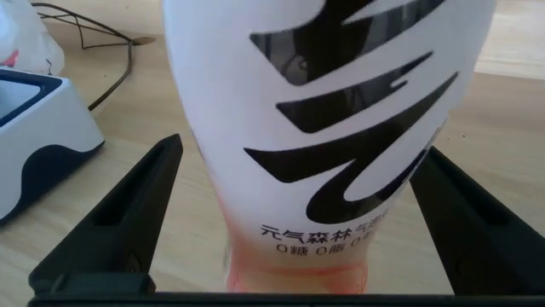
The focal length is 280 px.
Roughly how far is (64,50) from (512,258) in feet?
2.027

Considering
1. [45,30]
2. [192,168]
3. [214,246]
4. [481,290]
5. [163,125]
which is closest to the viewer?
[481,290]

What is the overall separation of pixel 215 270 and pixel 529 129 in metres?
0.319

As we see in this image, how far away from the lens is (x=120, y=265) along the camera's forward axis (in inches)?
2.75

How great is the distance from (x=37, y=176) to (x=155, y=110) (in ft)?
0.439

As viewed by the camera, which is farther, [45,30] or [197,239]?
[45,30]

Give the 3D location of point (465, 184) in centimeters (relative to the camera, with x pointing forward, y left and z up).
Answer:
(8.8, -6.0, -1.0)

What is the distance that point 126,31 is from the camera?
53.8 cm

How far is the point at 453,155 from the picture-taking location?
0.251 metres

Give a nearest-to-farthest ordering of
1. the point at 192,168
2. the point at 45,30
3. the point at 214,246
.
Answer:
the point at 214,246 → the point at 192,168 → the point at 45,30

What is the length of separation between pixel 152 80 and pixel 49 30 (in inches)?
13.79

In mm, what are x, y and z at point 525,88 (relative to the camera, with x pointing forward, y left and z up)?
(331, -299, 76)

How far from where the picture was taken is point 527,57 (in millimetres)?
332

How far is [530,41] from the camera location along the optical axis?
322 millimetres

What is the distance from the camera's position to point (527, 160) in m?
0.244

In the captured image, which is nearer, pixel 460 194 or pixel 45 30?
pixel 460 194

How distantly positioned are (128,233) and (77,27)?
652 millimetres

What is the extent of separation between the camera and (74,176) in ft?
0.784

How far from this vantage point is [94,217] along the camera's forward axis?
7.6 cm

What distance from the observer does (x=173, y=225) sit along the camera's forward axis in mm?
201

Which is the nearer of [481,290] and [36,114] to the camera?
[481,290]

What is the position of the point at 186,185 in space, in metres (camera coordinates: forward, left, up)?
(0.229, 0.070, -0.026)

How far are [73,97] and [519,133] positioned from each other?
0.402 meters
